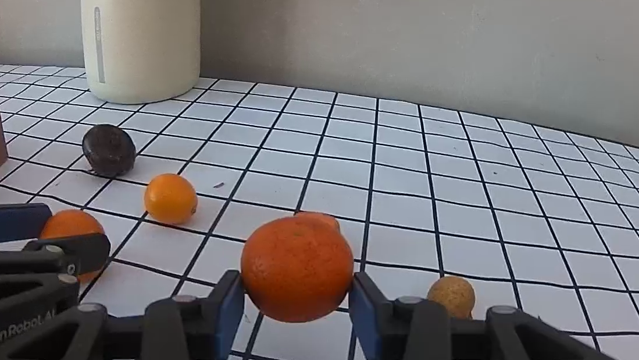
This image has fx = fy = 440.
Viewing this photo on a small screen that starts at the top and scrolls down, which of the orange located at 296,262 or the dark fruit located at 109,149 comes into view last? the orange
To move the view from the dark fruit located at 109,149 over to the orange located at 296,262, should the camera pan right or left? right
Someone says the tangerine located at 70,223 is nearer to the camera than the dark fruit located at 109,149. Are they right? yes
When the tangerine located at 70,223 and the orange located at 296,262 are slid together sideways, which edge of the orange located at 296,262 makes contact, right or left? left
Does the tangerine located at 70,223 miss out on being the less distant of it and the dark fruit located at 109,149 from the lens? no
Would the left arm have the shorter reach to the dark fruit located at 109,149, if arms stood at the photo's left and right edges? yes
